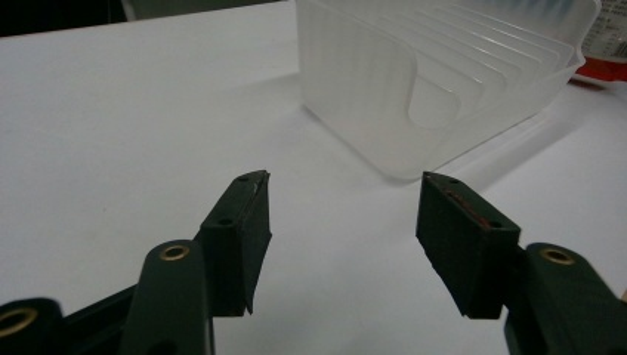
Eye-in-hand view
The camera sees the surface at (65, 136) at a depth of 226 mm.
Between the surface at (317, 324) and the surface at (147, 206), the one closer to the camera is the surface at (317, 324).
Along the optical axis, the surface at (432, 21) is offset behind the surface at (380, 203) by 107 mm.
A straight line from the surface at (428, 148) to the surface at (380, 203) would be 44 mm long.
